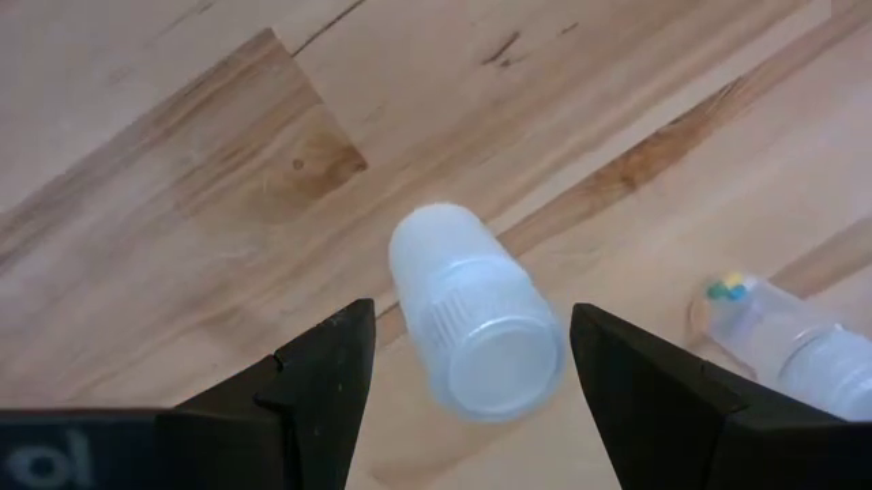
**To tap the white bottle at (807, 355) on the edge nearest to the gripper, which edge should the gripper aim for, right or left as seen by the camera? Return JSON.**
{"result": "left"}

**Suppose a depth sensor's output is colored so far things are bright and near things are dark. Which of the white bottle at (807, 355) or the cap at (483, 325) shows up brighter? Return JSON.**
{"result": "the white bottle"}

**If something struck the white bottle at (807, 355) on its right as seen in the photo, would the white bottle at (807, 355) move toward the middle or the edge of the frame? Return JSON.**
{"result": "the middle"}

